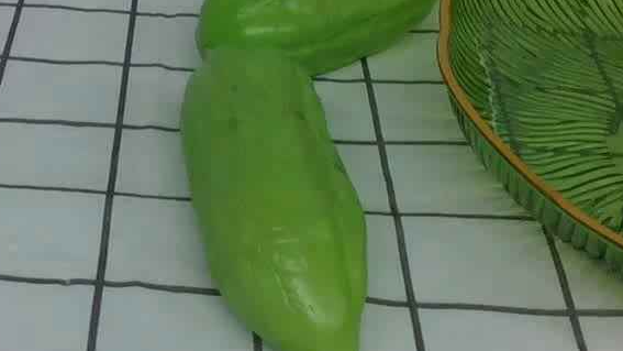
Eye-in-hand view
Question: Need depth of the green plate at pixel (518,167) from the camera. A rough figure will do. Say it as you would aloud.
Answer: Thirty-one centimetres

